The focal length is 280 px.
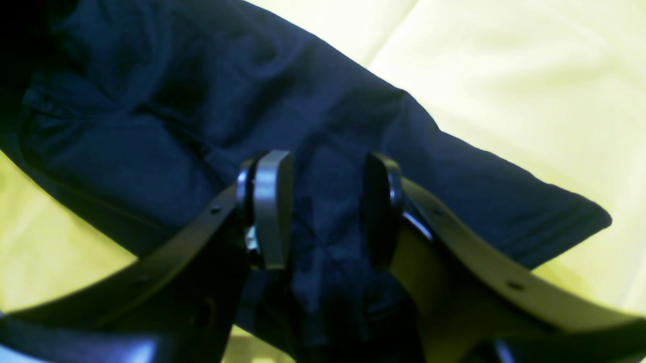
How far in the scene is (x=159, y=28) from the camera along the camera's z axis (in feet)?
0.549

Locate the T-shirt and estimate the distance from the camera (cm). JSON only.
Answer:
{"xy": [151, 125], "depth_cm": 16.3}

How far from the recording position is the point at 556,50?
0.220m

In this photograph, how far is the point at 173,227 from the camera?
5.86 inches

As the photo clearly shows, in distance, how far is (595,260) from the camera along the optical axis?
198 mm

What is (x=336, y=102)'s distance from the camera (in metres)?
0.164

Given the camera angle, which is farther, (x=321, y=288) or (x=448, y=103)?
(x=448, y=103)

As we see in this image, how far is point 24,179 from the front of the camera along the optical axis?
0.640ft

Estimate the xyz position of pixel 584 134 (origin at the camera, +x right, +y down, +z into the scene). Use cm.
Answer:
(20.1, -3.6, 21.1)

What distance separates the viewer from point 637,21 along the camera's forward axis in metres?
0.228

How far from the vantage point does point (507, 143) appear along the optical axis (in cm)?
20.9

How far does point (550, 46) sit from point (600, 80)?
4.8 centimetres

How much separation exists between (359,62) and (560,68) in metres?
0.161

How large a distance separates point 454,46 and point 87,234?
30.8cm

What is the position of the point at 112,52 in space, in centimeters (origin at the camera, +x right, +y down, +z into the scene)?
(-12.9, -7.9, 16.7)

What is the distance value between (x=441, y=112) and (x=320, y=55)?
0.340ft

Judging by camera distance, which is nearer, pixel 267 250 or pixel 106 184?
pixel 267 250

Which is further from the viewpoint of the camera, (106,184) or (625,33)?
(625,33)
